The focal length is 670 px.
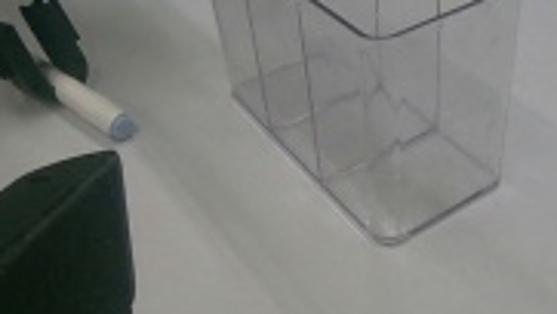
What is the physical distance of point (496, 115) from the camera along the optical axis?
8.97 inches

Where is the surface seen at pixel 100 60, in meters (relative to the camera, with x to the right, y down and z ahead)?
(-0.091, -0.051, 0.360)

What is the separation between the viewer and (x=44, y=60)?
34.0 cm

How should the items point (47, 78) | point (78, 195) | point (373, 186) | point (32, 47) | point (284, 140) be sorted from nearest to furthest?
point (78, 195) → point (373, 186) → point (284, 140) → point (47, 78) → point (32, 47)

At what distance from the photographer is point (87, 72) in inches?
13.30

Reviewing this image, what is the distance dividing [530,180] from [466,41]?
86mm

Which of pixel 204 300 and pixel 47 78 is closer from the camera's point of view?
pixel 204 300

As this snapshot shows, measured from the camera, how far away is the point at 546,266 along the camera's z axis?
22.4cm

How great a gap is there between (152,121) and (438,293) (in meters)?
0.16

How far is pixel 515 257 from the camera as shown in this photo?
8.99 inches

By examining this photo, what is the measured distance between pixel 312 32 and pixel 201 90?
12.8 centimetres

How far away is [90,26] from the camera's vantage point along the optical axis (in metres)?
0.39

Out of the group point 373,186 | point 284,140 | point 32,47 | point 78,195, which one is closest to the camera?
point 78,195

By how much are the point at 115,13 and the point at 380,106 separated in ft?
0.80

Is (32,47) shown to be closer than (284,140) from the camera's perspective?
No

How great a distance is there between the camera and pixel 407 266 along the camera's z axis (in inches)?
9.11

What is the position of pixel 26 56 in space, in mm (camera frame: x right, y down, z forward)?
(-113, -46, 321)

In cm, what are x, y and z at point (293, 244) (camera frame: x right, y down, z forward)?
(0.6, 3.2, 24.6)

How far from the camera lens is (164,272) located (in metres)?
0.24

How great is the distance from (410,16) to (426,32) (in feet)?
0.17

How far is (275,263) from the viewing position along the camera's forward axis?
0.24m

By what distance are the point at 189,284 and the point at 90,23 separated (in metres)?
0.21

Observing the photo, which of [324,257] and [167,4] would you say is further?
[167,4]
